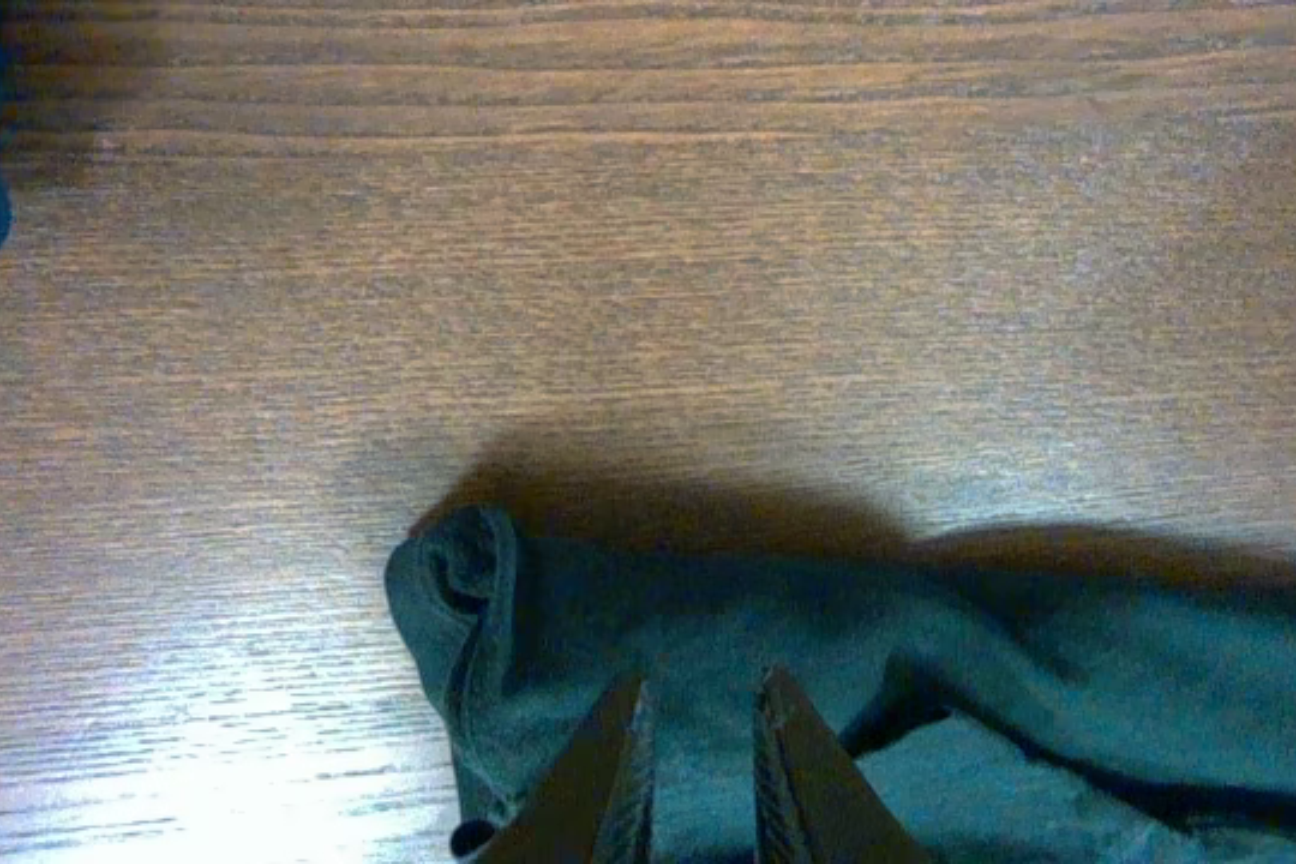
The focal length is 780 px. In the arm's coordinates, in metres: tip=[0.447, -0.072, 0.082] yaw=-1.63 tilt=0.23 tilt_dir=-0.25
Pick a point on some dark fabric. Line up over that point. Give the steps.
Dark fabric: at (1083, 721)
Going straight down, the gripper lands at: (690, 494)
Gap right in the image: about 0.094 m
Gap up in the image: about -0.053 m
Image right, in the arm's axes = (cos(yaw), sin(yaw)) = (cos(-1.63), sin(-1.63)) = (-0.059, -0.998)
Image up, in the arm's axes = (-sin(yaw), cos(yaw)) = (0.998, -0.059)
Move = gap right * image right + gap up * image up = 0.094 * (-0.059, -0.998) + (-0.053) * (0.998, -0.059) = (-0.058, -0.091) m
New position = tip + move = (0.447, -0.072) + (-0.058, -0.091) = (0.389, -0.163) m
Distance to move = sqrt((-0.058)^2 + (-0.091)^2) = 0.108 m
Lined up before the move (within 0.02 m)? 0.108 >= 0.02, so no
